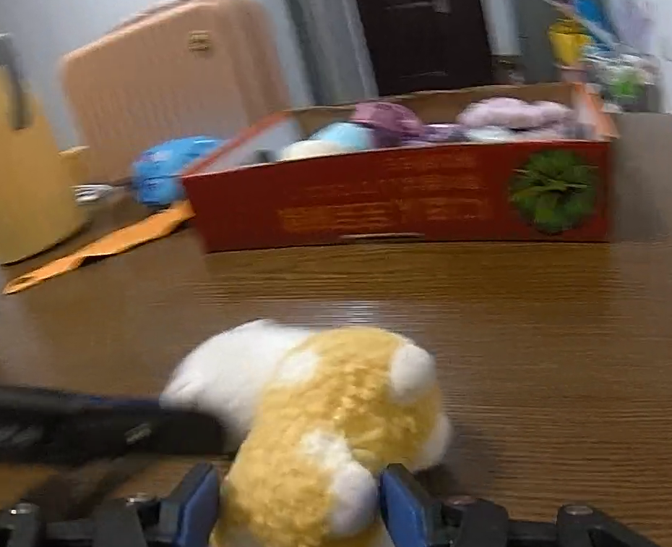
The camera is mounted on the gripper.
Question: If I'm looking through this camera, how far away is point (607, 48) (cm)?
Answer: 195 cm

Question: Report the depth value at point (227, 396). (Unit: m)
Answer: 0.19 m

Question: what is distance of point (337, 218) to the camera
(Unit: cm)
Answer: 38 cm

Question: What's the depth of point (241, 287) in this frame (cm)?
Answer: 37 cm

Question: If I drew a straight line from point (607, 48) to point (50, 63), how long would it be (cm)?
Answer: 320 cm

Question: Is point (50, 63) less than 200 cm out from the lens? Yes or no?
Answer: No

